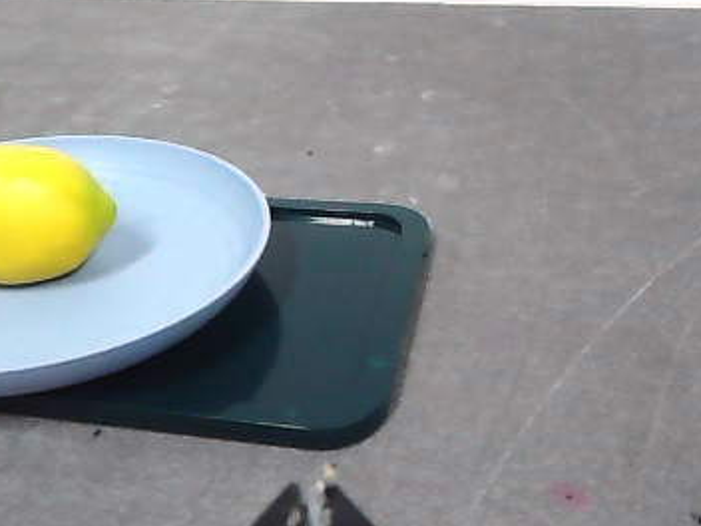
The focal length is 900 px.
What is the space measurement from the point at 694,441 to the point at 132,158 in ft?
0.917

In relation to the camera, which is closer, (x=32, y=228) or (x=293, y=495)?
(x=293, y=495)

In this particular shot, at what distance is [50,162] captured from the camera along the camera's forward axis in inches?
13.85

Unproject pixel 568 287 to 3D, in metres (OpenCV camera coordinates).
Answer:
(0.091, 0.011, 0.379)

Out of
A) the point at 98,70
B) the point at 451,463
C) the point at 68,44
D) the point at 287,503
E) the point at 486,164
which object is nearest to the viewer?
the point at 287,503

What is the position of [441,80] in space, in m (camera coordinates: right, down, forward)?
(0.058, -0.116, 0.591)

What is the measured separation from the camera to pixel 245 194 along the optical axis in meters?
0.388

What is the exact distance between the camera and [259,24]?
695mm

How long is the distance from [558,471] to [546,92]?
33.0 centimetres

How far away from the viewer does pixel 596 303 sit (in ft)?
1.211

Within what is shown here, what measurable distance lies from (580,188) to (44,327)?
0.872 ft

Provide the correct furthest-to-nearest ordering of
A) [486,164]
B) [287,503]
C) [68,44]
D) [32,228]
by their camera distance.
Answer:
[68,44]
[486,164]
[32,228]
[287,503]

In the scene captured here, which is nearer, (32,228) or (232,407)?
(232,407)

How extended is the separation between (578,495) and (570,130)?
0.285 meters

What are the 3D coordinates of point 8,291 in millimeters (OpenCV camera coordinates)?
(-139, 12, 362)

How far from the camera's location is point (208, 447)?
0.979 feet

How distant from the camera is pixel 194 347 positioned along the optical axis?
339mm

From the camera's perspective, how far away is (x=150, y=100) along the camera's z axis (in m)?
0.569

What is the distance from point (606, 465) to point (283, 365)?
0.117 meters

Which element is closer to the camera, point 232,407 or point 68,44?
point 232,407

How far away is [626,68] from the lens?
0.597 m

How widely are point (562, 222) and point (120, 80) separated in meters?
0.320

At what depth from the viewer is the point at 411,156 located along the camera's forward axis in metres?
0.493
